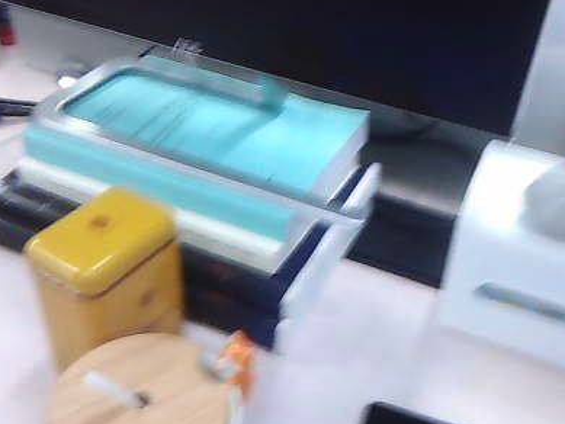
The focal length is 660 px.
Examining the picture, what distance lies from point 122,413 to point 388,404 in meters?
0.202

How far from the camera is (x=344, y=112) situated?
641 mm

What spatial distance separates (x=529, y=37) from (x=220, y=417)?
30.2 centimetres

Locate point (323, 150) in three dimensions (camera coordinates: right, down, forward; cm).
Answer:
(3.6, -5.5, 58.6)

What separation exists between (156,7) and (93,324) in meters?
0.251

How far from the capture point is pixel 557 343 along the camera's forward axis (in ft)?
1.675

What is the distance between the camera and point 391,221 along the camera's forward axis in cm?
66.4

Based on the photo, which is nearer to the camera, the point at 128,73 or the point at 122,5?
the point at 122,5

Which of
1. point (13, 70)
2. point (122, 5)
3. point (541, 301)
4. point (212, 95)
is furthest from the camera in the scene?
point (13, 70)

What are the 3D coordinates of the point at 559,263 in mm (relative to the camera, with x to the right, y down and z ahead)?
(202, 38, 467)

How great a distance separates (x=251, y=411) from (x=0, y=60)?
634 mm

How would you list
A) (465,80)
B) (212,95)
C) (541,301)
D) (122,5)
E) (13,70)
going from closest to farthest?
(465,80), (541,301), (122,5), (212,95), (13,70)

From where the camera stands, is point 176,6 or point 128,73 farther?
point 128,73

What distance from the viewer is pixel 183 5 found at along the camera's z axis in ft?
1.689

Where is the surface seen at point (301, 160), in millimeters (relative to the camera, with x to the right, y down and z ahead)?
(16, -45, 572)

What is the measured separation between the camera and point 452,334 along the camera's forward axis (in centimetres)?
55.1

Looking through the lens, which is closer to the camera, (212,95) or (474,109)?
(474,109)

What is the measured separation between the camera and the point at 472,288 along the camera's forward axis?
51.6 cm

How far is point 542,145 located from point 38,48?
2.064 ft

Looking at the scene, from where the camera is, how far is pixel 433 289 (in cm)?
59.2

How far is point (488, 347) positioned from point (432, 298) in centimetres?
6.8

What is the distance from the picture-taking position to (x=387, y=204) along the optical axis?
2.249 feet

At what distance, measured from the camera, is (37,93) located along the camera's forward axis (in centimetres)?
83.5
